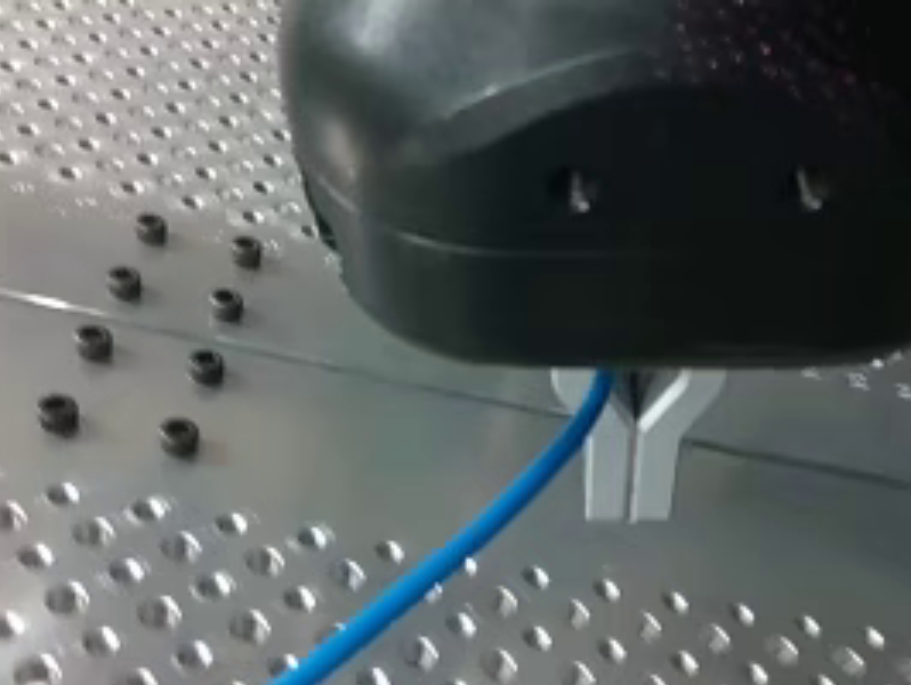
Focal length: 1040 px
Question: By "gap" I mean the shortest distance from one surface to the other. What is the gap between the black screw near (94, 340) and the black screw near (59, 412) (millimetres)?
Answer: 22 millimetres

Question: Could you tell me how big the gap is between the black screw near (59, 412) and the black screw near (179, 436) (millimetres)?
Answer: 21 millimetres

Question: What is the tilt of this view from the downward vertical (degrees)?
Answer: 53 deg

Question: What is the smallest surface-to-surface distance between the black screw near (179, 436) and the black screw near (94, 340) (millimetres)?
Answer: 34 millimetres

